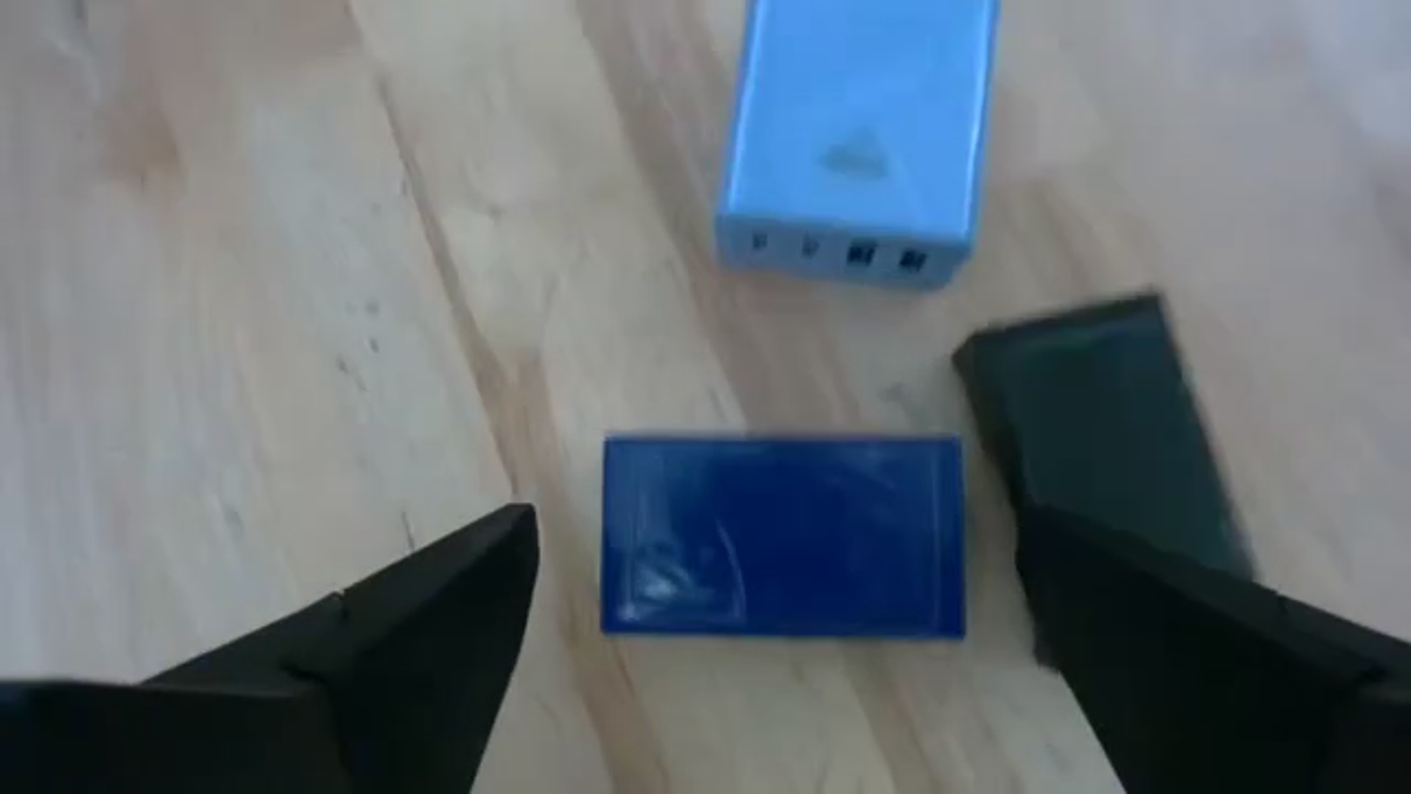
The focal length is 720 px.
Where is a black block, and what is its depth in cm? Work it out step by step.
Location: (1094, 420)
Endpoints: (1010, 491), (1202, 425)
Apparent size = sqrt((1202 - 1010)^2 + (491 - 425)^2) = 203 px
Actual size: about 3.4 cm
Depth = focal length * actual size / apparent size = 720 * 3.4 / 203 = 12.1 cm
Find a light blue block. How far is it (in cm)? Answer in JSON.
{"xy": [860, 135], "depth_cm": 12.3}
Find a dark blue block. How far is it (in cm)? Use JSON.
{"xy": [783, 534], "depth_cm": 12.1}
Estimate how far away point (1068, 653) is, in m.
0.09
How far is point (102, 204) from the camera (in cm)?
16.2
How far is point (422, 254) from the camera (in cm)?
15.4
